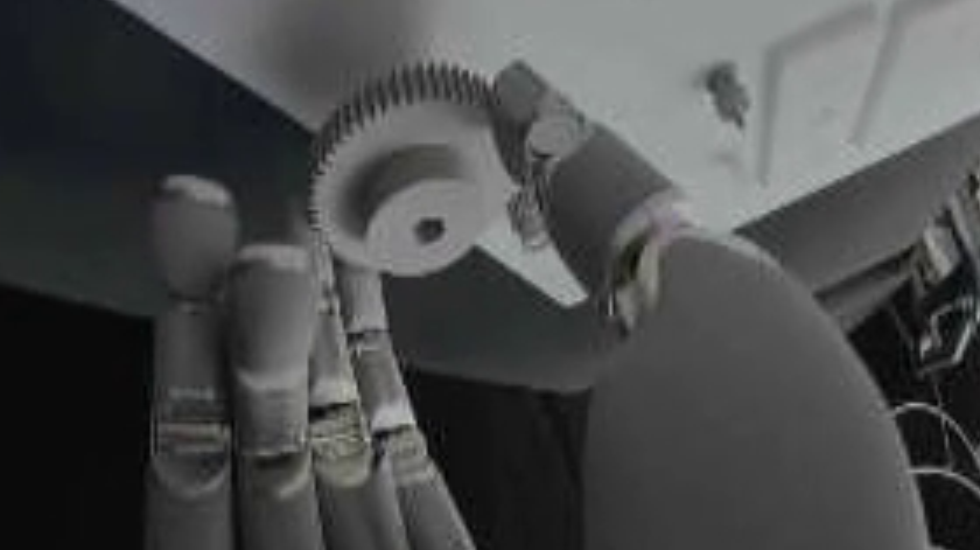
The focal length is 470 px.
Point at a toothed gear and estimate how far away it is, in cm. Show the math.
Position in the image: (407, 173)
Edge pixels: (382, 76), (429, 270)
Apparent size = √((429 − 382)² + (270 − 76)²) = 200 px
True size ≈ 5.2 cm
Distance = focal length × true size / apparent size = 470 × 5.2 / 200 = 12.2 cm
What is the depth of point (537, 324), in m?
0.407
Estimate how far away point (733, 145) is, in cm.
22.0
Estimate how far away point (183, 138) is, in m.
0.143
